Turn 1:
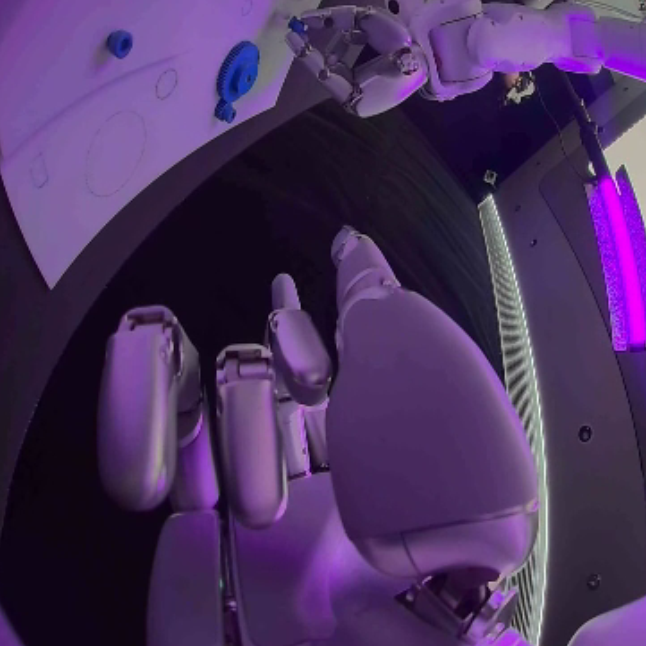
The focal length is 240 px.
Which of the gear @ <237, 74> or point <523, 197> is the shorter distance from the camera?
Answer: gear @ <237, 74>
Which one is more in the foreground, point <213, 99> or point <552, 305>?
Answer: point <213, 99>
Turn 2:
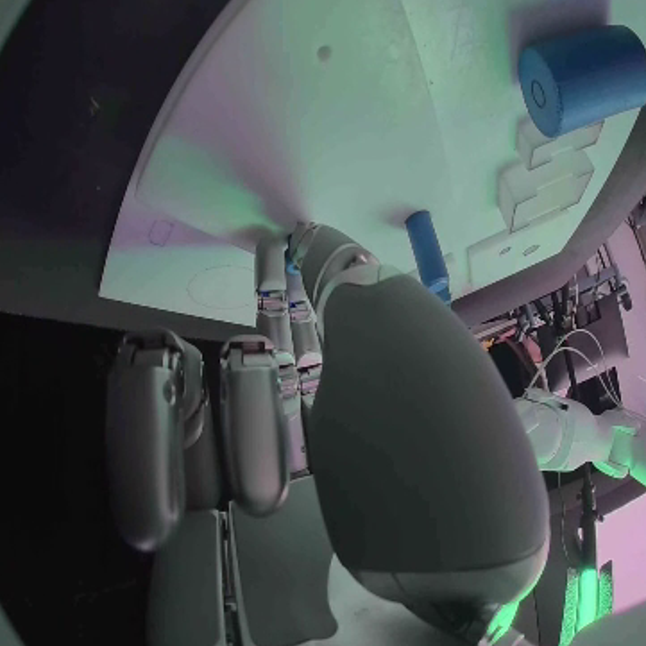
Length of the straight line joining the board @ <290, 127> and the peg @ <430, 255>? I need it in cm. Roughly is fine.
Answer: 9
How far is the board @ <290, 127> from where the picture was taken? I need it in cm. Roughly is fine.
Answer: 8
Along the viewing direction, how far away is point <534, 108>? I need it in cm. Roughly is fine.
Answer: 6
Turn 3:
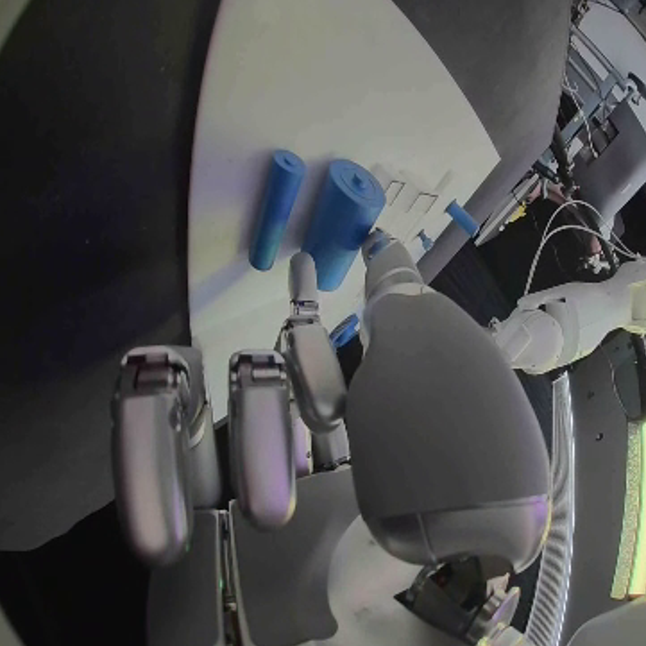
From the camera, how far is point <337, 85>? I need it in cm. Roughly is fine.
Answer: 8
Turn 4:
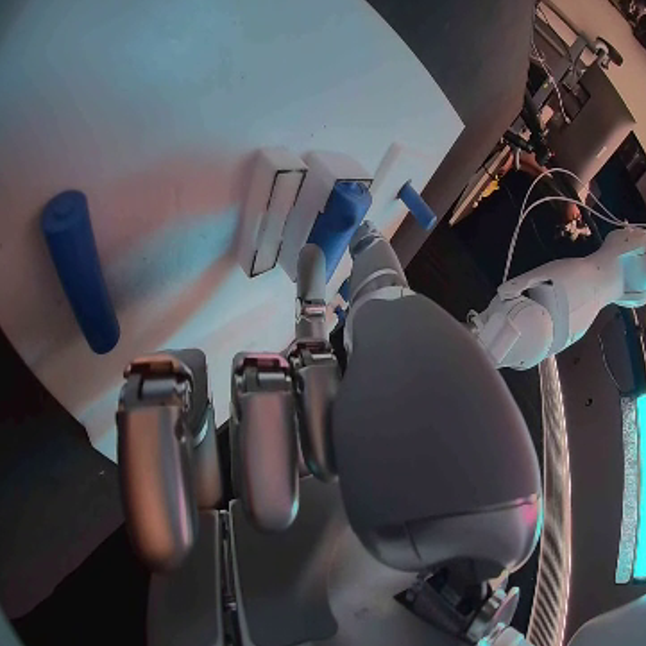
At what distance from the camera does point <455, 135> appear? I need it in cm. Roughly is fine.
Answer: 22
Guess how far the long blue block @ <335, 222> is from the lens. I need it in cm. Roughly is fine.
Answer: 12
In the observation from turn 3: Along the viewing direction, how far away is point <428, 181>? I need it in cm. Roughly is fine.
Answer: 19
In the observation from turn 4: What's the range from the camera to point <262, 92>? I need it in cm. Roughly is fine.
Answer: 7
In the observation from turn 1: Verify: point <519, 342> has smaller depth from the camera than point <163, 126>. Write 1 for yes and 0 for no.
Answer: 0
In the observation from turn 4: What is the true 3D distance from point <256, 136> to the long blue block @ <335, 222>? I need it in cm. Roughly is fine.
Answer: 5
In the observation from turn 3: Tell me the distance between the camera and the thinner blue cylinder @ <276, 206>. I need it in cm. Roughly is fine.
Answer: 10
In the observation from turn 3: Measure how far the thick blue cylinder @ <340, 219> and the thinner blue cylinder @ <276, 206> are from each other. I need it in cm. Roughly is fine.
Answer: 3
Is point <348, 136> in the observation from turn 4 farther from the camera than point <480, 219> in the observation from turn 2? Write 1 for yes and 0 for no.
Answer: 0
